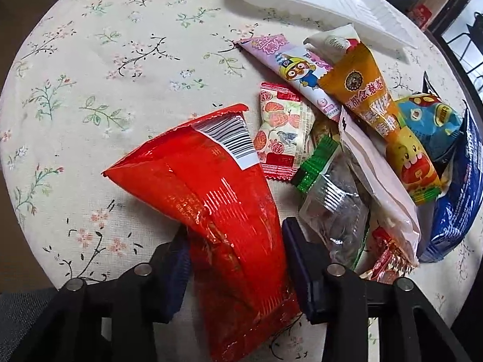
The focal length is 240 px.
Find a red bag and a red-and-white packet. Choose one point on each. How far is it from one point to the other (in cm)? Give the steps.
Red bag: at (198, 172), depth ≈ 9.2 cm
Red-and-white packet: at (282, 139), depth ≈ 15.1 cm
Gap across the image ≈ 4.7 cm
Depth gap = 15.1 − 9.2 = 5.9 cm
Distance = √(gap across the image² + depth gap²) = √(4.7² + 5.9²) = 7.5 cm
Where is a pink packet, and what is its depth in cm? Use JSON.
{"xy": [301, 67], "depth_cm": 16.7}
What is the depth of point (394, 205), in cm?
12.6
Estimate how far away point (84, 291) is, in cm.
6.0
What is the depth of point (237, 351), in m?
0.088
